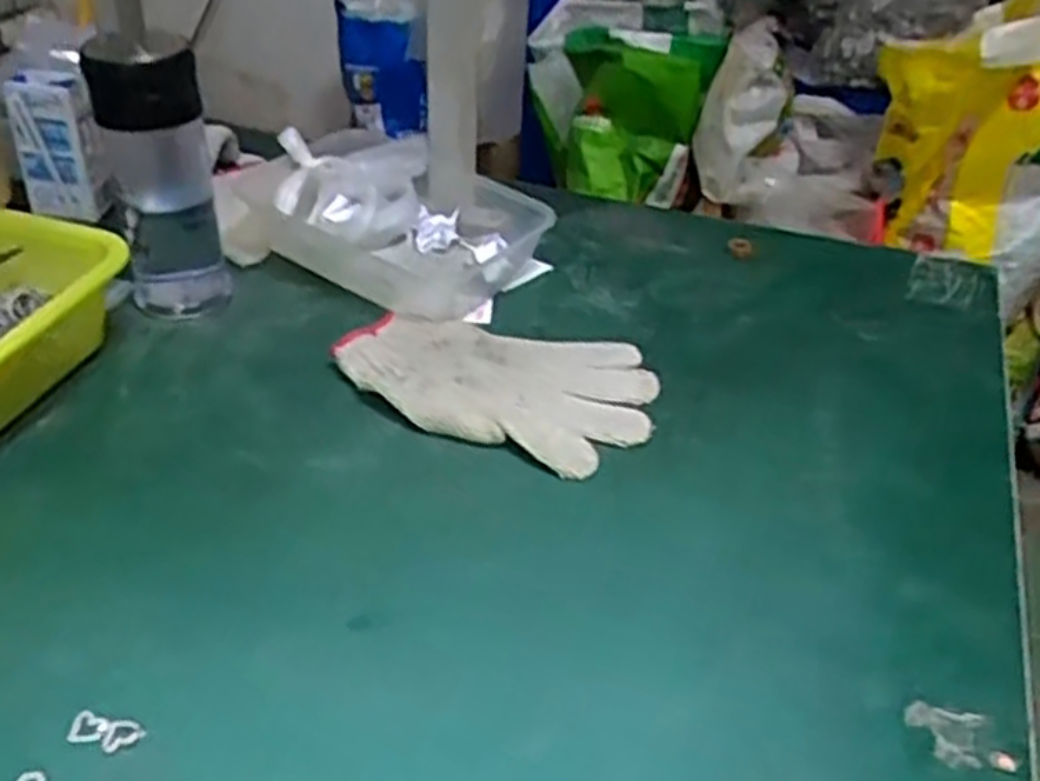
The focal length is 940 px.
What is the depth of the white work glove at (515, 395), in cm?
61.1
